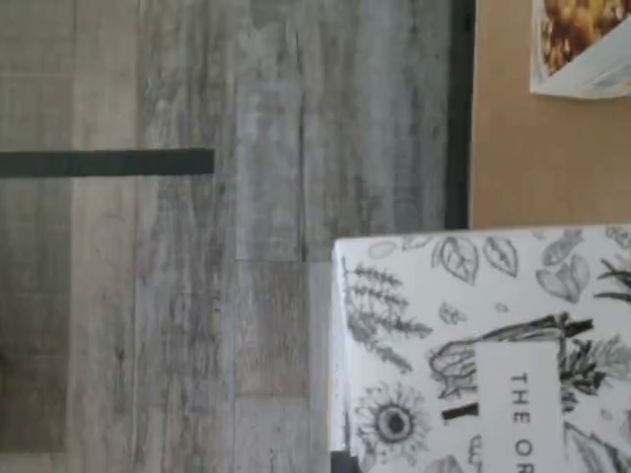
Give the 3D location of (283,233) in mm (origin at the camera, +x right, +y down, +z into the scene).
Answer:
(-29, -10, 428)

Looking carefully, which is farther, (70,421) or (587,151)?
(70,421)

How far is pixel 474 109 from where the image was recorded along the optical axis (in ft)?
1.17

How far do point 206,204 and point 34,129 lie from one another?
13.6 cm

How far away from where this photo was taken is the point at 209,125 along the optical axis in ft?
1.41

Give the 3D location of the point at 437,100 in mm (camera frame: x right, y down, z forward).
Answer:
(82, -106, 430)

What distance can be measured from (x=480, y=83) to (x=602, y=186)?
94 millimetres

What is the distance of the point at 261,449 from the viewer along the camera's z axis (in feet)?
1.39

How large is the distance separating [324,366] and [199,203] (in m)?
0.15

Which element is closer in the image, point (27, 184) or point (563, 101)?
point (563, 101)

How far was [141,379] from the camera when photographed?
0.43 meters

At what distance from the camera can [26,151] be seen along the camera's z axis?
433mm

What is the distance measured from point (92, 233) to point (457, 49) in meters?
0.29

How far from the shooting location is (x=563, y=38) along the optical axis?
0.30 m

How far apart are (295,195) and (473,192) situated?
0.13m

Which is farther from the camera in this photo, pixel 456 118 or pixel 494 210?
pixel 456 118

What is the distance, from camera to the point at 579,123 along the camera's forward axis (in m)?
0.35

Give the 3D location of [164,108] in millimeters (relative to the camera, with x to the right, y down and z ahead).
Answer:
(-116, -100, 432)

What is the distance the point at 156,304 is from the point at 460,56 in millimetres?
281

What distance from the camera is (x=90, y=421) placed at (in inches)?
16.82

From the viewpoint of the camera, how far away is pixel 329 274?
42.7 cm
